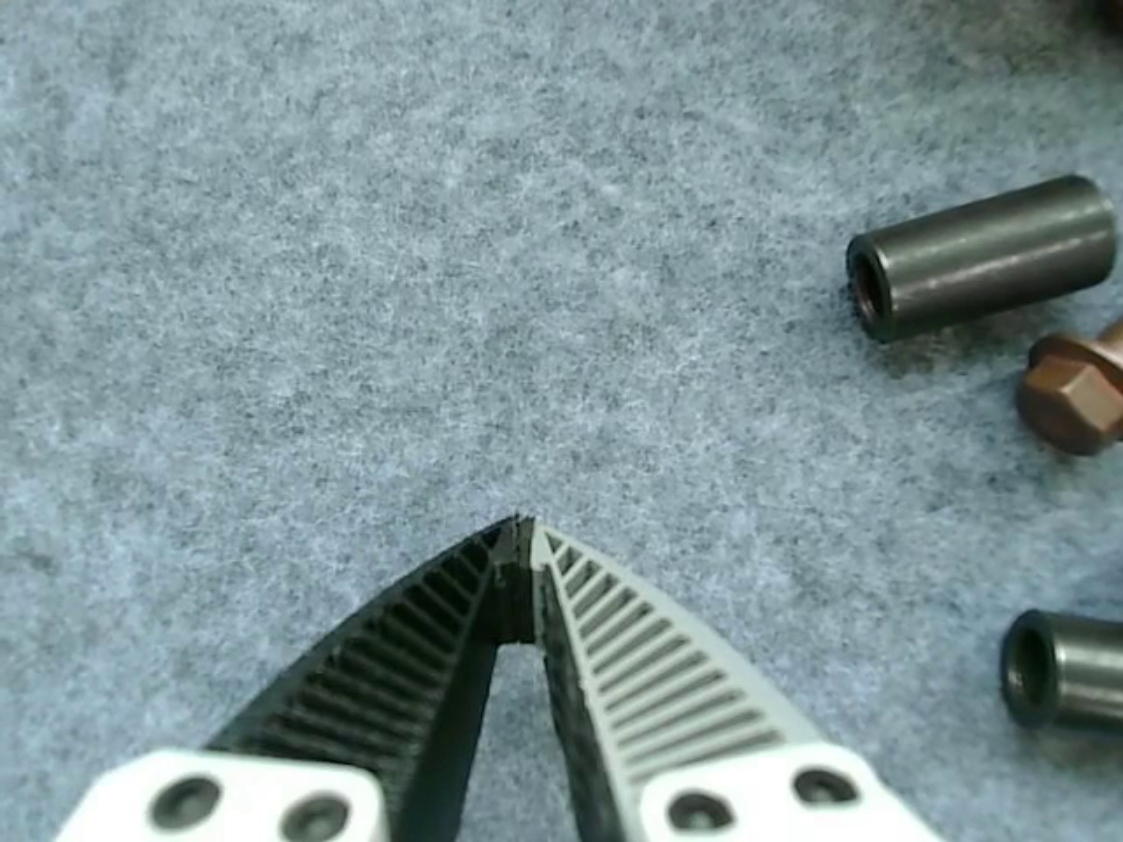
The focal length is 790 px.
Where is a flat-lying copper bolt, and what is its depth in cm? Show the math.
Position in the image: (1071, 395)
Edges: (1069, 337), (1069, 451)
Size in the image = 451 - 337 = 114 px
Real size ~ 1.7 cm
Depth = focal length * real size / size in the image = 790 * 1.7 / 114 = 11.8 cm
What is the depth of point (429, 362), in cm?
13.4
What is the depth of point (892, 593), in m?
0.124
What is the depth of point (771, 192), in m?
0.132
